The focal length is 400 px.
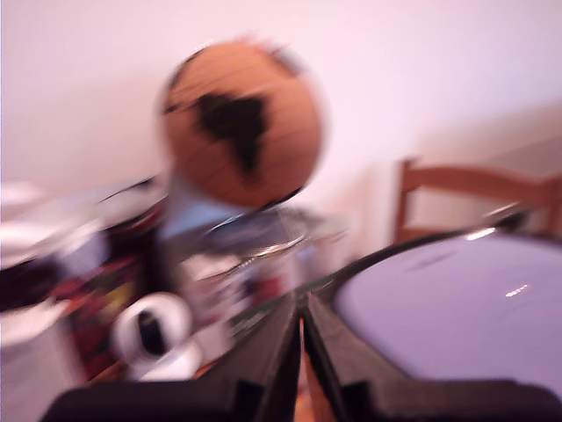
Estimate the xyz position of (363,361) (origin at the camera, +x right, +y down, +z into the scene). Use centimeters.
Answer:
(1.7, 3.2, 8.5)

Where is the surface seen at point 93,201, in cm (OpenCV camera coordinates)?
(-25.9, -1.1, 54.3)

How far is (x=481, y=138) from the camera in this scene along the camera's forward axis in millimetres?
1087

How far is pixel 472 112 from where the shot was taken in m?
1.043

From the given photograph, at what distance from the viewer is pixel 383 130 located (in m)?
0.918

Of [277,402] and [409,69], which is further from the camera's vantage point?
[409,69]

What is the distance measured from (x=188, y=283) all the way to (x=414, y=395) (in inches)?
18.79

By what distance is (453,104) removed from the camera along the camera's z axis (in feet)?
3.285

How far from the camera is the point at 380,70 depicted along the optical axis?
2.843ft

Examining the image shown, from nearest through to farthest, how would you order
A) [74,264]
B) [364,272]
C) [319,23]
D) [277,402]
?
[277,402] → [364,272] → [74,264] → [319,23]

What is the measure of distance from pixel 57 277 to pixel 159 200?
163mm

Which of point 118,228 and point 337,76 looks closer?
point 118,228

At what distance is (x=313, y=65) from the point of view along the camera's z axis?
0.780 m

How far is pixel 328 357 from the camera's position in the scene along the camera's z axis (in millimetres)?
87

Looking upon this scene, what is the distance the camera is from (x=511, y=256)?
38.2 cm

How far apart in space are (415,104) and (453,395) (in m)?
0.972

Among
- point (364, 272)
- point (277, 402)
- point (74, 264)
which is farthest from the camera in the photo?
point (74, 264)

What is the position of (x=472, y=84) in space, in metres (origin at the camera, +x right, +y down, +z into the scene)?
(0.479, -0.317, 1.015)

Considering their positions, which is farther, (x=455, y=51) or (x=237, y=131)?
(x=455, y=51)

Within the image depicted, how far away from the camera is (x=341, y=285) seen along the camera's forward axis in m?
0.355

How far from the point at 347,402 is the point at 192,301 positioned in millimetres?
459

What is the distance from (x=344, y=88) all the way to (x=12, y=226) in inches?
25.02

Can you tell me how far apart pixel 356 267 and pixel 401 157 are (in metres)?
0.658
